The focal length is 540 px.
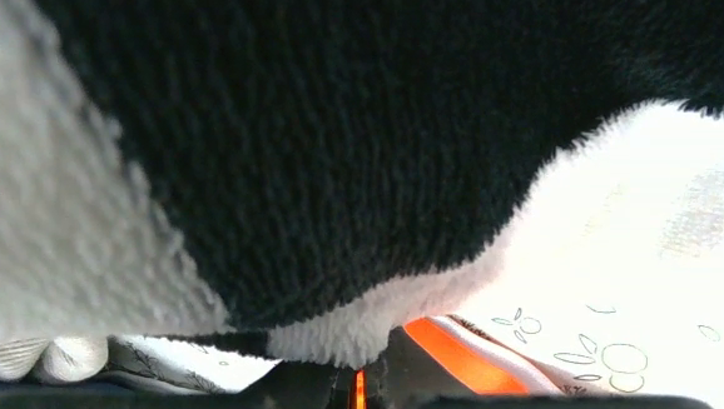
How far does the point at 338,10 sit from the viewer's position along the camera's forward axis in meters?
0.05

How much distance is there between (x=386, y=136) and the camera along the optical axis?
0.06 metres

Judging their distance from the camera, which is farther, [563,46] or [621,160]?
[621,160]

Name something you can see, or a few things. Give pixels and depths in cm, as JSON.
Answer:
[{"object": "pillow", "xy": [392, 116], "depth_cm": 5.8}]

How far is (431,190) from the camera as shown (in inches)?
2.53

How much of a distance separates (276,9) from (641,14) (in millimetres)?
58

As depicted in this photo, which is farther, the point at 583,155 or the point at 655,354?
the point at 655,354

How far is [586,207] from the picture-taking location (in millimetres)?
115

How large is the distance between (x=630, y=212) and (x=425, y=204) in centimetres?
7.0

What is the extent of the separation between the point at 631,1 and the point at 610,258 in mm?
65

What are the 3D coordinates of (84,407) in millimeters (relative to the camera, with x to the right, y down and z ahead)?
(-18, 13, 34)

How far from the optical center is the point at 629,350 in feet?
0.44

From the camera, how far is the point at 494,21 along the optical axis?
6.3cm

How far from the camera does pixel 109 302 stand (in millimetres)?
51

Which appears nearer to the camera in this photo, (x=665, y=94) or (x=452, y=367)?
(x=665, y=94)

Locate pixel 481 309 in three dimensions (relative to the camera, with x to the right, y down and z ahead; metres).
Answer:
(0.032, 0.028, 0.142)

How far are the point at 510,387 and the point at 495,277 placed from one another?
0.04 metres

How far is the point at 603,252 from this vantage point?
0.12 m
